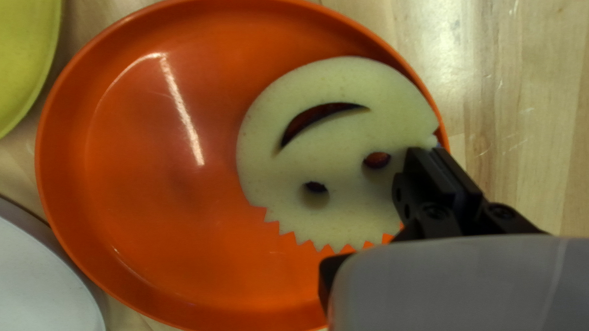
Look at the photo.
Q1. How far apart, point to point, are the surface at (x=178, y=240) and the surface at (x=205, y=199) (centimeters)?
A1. 4.3cm

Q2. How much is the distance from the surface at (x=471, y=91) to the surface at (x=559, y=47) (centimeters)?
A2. 5.2cm

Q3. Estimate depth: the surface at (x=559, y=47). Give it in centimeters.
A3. 18.9cm

